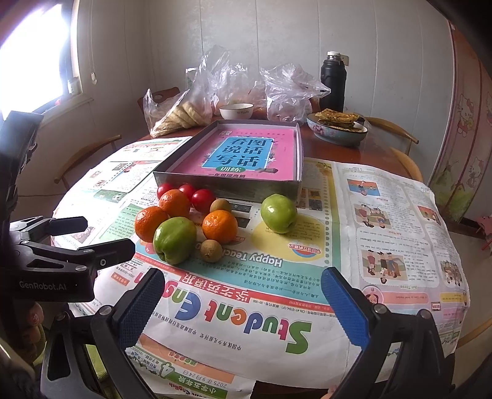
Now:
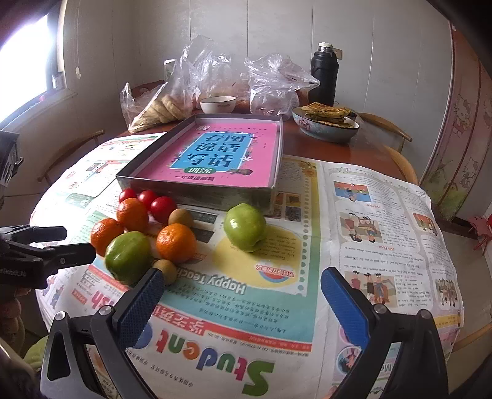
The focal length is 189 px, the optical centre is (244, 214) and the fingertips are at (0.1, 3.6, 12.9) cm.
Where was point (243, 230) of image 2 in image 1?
[279, 213]
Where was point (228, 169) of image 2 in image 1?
[256, 168]
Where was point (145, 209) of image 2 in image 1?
[188, 199]
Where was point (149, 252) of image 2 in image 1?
[195, 235]
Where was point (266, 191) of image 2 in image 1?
[293, 184]
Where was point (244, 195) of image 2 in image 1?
[274, 188]
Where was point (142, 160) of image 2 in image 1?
[175, 159]
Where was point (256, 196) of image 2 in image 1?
[285, 189]
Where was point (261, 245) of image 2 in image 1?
[292, 228]
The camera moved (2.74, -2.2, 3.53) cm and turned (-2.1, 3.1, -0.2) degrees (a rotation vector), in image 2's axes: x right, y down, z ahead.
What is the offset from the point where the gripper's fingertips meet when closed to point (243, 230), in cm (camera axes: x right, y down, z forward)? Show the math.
Match in image 1: (279, 213)
Lens distortion: small
Corrected for the turn = (279, 213) rotated by (2.1, -3.1, 0.2) degrees = (269, 206)
Shift in x = 269 - 243 = 26 px
Pixels from centre = 269 - 244 = 25 px
Depth = (focal length × move right - pixels from centre × move ahead) / shift = (189 × 2.74 - 25 × 3.53) / 26 = (517.86 - 88.25) / 26 = 429.61 / 26 = 16.5 cm
Right of the camera = (x - centre x) × depth / focal length = (243 - 244) × 16.5 / 189 = -0.1 cm
Down from the camera = (y - centre y) × depth / focal length = (230 - 214) × 16.5 / 189 = 1.4 cm
From the fingertips = (right, down, depth) - fingertips = (-0.1, 1.4, 16.5) - (0.1, 3.6, 12.9) = (-0.2, -2.2, 3.6) cm
If I closed now, would that point be between the fingertips? no
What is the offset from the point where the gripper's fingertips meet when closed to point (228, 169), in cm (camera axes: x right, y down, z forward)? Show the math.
Match in image 1: (256, 168)
Lens distortion: small
Corrected for the turn = (256, 168) rotated by (2.1, -3.1, 0.2) degrees = (246, 161)
Shift in x = 246 - 228 = 18 px
Pixels from centre = 246 - 244 = 2 px
Depth = (focal length × move right - pixels from centre × move ahead) / shift = (189 × 2.74 - 2 × 3.53) / 18 = (517.86 - 7.06) / 18 = 510.8 / 18 = 28.4 cm
Right of the camera ≈ -2.5 cm
Down from the camera ≈ -6.9 cm
From the fingertips = (right, down, depth) - fingertips = (-2.5, -6.9, 28.4) - (0.1, 3.6, 12.9) = (-2.6, -10.5, 15.5) cm
If I closed now, would that point be between the fingertips? no
